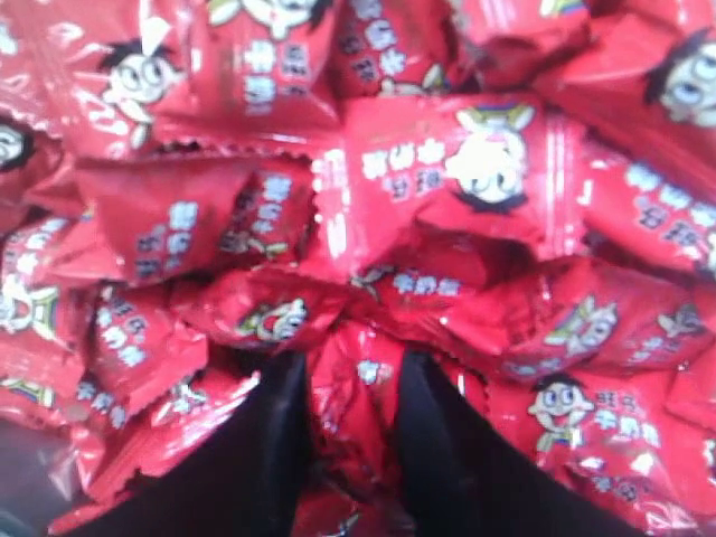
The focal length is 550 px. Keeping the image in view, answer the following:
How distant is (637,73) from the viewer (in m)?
0.069

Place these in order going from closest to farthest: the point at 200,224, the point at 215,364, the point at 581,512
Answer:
the point at 581,512, the point at 200,224, the point at 215,364

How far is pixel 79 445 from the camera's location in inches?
4.65

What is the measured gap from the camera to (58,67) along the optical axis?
0.084 meters

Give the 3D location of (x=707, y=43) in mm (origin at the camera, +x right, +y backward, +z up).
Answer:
(42, -67, 24)

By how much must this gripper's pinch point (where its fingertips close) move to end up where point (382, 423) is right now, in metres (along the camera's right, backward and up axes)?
(0.006, 0.009, -0.004)

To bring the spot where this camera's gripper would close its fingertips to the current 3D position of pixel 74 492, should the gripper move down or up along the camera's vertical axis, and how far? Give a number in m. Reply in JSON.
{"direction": "down", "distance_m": 0.022}

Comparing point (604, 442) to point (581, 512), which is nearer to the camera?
point (581, 512)

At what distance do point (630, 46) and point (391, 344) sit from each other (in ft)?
0.227

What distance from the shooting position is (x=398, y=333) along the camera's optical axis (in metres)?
0.113

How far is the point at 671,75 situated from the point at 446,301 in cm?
5.6

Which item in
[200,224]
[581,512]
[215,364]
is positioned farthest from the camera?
[215,364]

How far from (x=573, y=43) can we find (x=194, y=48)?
0.050m

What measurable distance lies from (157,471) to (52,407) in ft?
0.084

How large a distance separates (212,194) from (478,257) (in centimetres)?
4.9

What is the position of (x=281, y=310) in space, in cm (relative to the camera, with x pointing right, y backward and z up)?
(-1.4, -10.3, -1.2)

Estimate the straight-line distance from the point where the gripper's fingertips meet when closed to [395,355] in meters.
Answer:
0.014

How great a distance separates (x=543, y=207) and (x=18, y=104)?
89 mm

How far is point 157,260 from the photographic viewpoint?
9.1 cm

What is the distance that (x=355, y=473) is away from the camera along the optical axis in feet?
0.368

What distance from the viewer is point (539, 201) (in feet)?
0.263

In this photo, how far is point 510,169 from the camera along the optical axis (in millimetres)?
78

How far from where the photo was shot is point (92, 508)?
4.72 inches

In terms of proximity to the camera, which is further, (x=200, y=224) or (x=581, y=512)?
(x=200, y=224)

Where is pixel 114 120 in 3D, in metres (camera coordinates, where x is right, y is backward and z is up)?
(-0.037, -0.086, 0.019)

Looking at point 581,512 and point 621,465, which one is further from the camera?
point 621,465

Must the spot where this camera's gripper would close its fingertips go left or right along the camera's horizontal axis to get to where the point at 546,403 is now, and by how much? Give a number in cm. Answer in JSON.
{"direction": "right", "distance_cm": 4.0}
